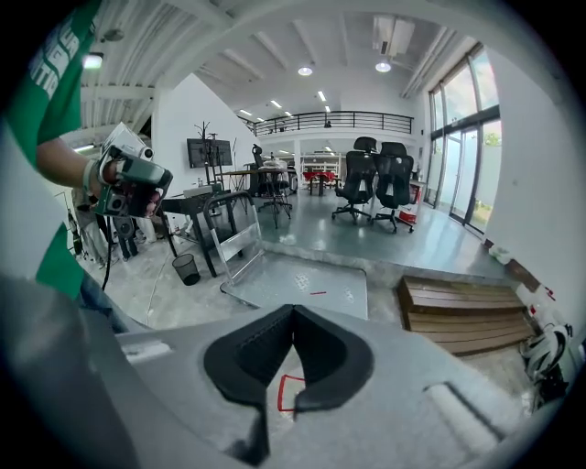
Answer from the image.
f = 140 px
From this vantage point, how far off is the black waste bin in metres?
1.13
